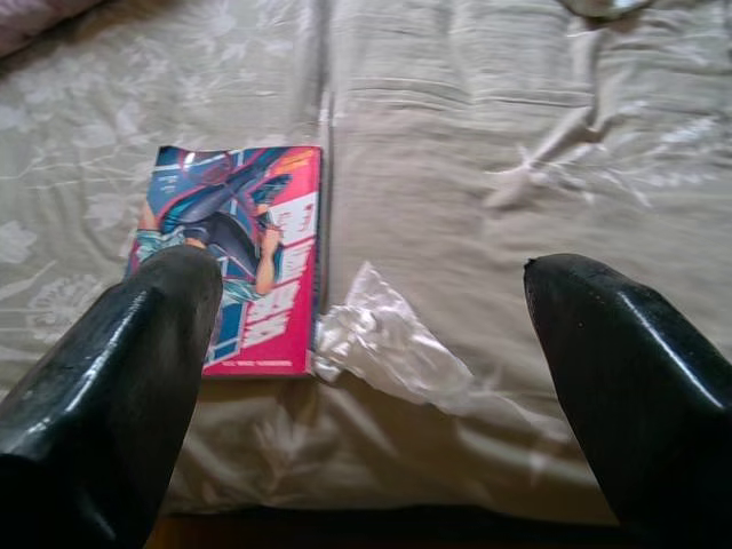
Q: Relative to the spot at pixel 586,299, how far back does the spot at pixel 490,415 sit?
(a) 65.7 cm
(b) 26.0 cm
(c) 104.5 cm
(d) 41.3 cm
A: (b)
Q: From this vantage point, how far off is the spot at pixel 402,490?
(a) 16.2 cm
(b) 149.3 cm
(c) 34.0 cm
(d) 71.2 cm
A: (c)
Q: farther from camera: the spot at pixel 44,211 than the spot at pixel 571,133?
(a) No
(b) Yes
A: (a)
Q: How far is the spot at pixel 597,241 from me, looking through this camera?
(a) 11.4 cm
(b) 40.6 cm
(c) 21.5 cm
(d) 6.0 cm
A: (b)
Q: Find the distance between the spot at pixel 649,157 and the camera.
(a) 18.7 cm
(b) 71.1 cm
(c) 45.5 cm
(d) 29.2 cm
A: (c)
